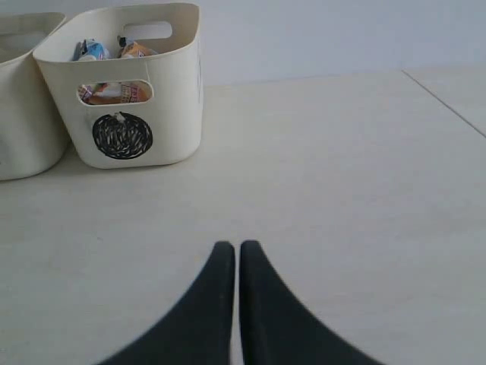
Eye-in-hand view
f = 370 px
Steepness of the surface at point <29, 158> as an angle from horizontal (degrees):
86
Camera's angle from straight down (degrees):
52
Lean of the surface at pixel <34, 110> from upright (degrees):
6
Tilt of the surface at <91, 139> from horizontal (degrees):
88
